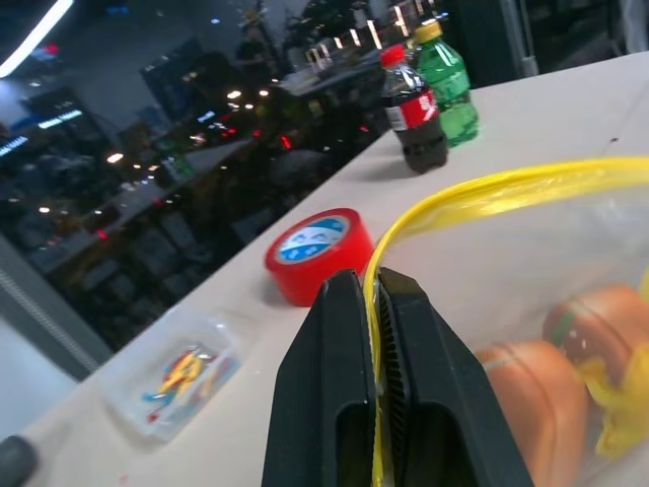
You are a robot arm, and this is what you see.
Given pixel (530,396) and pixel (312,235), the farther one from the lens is pixel (312,235).
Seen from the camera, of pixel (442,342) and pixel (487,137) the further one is pixel (487,137).
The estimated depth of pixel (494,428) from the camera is 5.8 centimeters.
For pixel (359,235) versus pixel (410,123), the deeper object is pixel (410,123).
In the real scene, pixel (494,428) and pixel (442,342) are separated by 1.5 centimeters, point to point.
